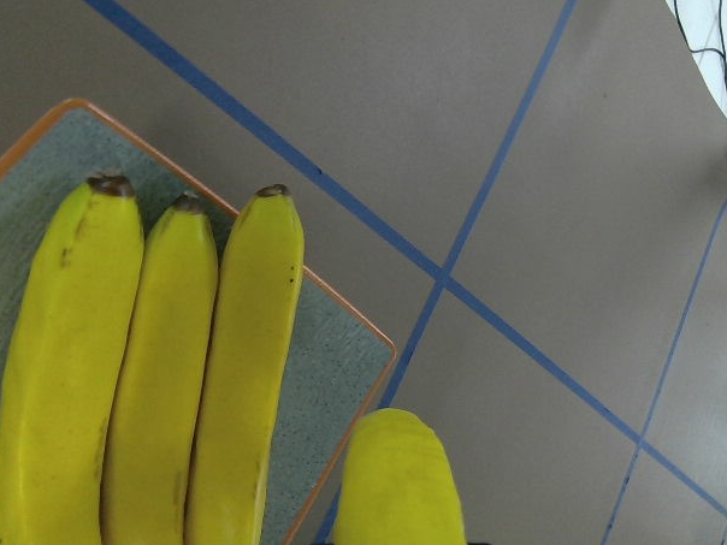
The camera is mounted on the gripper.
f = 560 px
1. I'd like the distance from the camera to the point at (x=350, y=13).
Approx. 35.2 centimeters
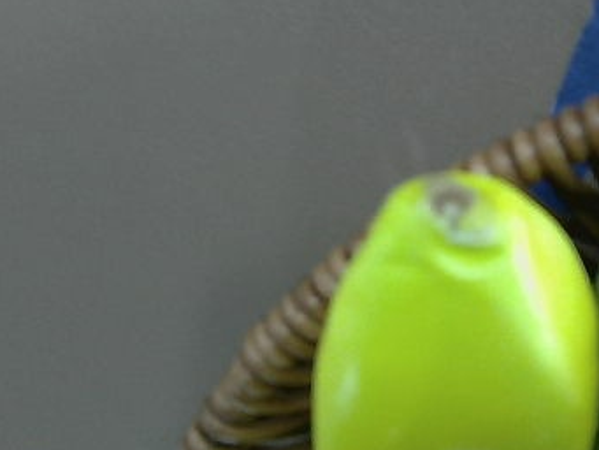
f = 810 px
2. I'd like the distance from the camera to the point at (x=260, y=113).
Approx. 15.4 centimeters
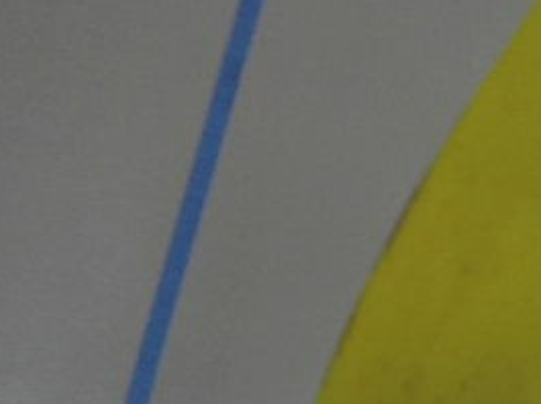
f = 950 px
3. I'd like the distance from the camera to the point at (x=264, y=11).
Approx. 35.9 centimeters
